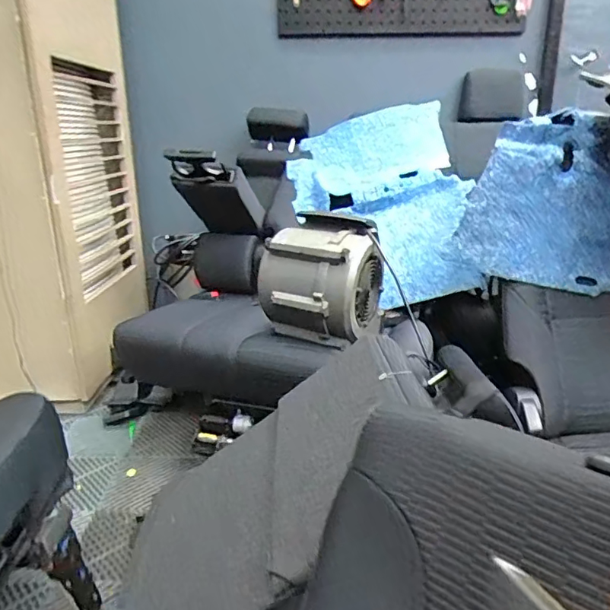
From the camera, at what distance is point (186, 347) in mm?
1225

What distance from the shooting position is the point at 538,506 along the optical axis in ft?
1.314

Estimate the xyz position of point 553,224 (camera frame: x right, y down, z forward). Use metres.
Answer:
(0.576, -0.186, 1.224)

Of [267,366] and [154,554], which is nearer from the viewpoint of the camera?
[154,554]

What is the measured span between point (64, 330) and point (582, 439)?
1355mm

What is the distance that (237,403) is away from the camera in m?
1.230

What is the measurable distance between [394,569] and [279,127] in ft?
4.976

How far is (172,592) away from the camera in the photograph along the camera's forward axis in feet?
2.454

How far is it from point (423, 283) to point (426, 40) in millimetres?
915

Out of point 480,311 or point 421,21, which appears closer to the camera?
point 480,311

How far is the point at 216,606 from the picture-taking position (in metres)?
0.656

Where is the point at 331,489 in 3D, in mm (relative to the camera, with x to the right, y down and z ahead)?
(34, 238, 682)

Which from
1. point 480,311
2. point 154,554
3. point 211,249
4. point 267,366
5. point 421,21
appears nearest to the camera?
point 154,554

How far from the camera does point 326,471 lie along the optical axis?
71.9cm

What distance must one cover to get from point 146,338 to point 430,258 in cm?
75.7

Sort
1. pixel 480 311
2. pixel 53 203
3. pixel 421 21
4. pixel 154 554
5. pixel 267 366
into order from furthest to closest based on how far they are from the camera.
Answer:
pixel 421 21, pixel 480 311, pixel 53 203, pixel 267 366, pixel 154 554

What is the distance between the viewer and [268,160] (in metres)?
1.721

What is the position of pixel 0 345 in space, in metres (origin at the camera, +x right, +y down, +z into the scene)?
(-0.832, 0.111, 1.441)

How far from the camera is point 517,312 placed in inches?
49.42

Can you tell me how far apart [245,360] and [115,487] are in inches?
17.32

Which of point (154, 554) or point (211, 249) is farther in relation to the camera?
point (211, 249)

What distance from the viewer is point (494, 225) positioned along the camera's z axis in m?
1.232

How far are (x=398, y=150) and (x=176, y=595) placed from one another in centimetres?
135.5
